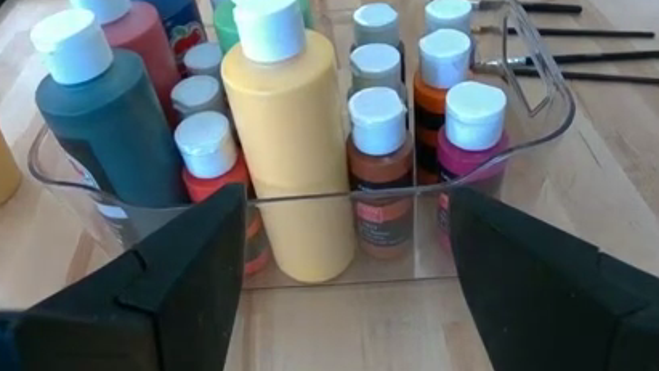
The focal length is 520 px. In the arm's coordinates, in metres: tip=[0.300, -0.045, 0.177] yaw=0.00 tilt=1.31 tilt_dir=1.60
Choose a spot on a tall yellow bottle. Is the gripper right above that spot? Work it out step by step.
Tall yellow bottle: at (281, 68)
Spot straight below the gripper: below the picture
Offset right in the picture: about -0.021 m
Offset up in the picture: about 0.103 m
Picture right, in the arm's axes = (cos(yaw), sin(yaw)) = (cos(0.00), sin(0.00)) = (1.000, 0.000)
Picture up, in the arm's axes = (-sin(yaw), cos(yaw)) = (0.000, 1.000)
Move = offset right * picture right + offset up * picture up = -0.021 * (1.000, 0.000) + 0.103 * (0.000, 1.000) = (-0.021, 0.103) m
Goal = tip + move = (0.300, -0.045) + (-0.021, 0.103) = (0.279, 0.058) m
Length of the move = sqrt((-0.021)^2 + 0.103^2) = 0.105 m
Lined up (within 0.02 m)? 0.105 >= 0.02, so no
